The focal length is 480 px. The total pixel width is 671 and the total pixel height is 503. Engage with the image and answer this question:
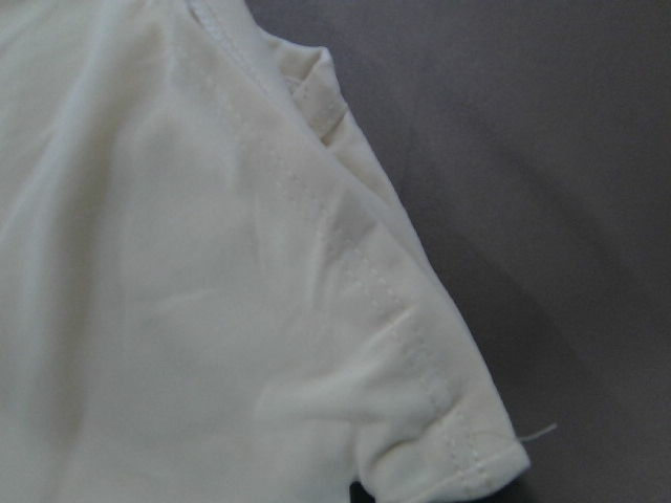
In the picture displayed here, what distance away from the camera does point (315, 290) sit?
0.515 ft

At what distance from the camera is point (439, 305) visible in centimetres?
14.6

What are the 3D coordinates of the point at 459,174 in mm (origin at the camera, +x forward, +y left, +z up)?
(159, -40, 25)

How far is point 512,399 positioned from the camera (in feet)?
0.510

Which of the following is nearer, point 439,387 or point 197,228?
point 439,387

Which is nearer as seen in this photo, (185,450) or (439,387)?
(439,387)

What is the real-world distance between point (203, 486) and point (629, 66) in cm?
19.6

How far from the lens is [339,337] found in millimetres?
153

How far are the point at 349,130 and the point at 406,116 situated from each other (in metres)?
0.019

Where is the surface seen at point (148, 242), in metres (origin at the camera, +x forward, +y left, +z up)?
(0.170, 0.066, 0.003)

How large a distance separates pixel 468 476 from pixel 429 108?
0.114 m

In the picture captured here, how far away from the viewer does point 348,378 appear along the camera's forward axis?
5.90 inches

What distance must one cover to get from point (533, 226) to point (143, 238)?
0.132 meters

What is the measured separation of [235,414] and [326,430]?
0.109 ft

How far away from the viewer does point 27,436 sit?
0.175 meters

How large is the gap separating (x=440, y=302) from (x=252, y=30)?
0.112 m

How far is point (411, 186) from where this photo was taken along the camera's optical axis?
0.161m

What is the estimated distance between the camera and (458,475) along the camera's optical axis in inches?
5.38

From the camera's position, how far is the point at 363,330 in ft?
0.493

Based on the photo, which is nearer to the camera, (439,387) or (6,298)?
(439,387)

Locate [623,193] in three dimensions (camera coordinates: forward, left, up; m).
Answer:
(0.152, -0.090, 0.018)
